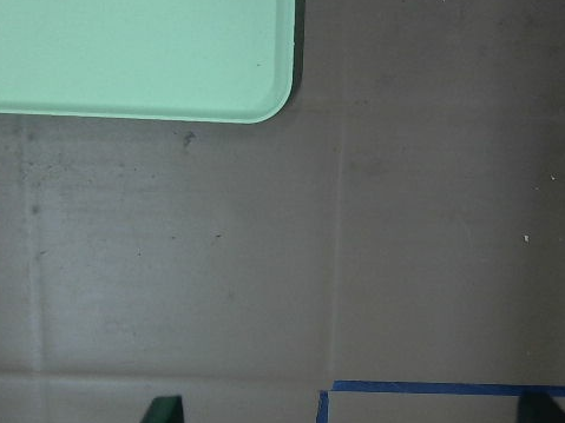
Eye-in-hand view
is the camera less than 0.2 meters away from point (549, 98)
True or false?
Answer: False.
Checking: how far is point (198, 268) from my camera right now in meters? Digits only.
Answer: 0.46
How much distance separates the camera from point (159, 173) in meters? Digits only.
Answer: 0.44
What distance separates point (59, 253) from the camera in meters? Digits only.
Answer: 0.46
Estimate the distance from the camera to point (512, 78). Report lengths in meters. Digits only.
Answer: 0.42
Where along the depth axis is point (484, 137), counting from the camera in meters? Digits only.
Answer: 0.43
Quick check: how far is point (59, 253) from point (413, 178) in meters? Digits only.
Answer: 0.30
